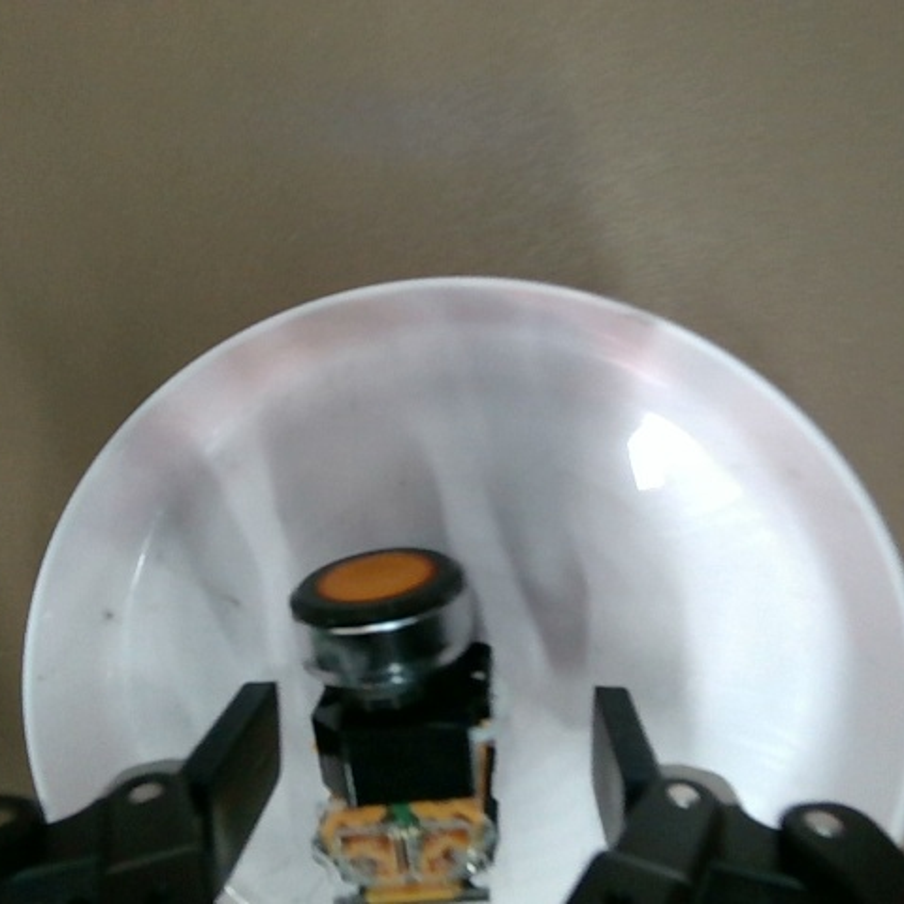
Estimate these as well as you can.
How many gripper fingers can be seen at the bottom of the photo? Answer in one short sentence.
There are two gripper fingers in view.
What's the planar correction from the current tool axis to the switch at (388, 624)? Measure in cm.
Left: 0.7cm; up: 3.3cm.
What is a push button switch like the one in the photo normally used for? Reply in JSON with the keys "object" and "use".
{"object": "push button switch", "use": "turning an electrical circuit or machine on or off"}
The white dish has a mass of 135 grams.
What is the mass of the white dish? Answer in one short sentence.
The white dish has a mass of 135 grams.
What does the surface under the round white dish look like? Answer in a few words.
A plain brownish surface
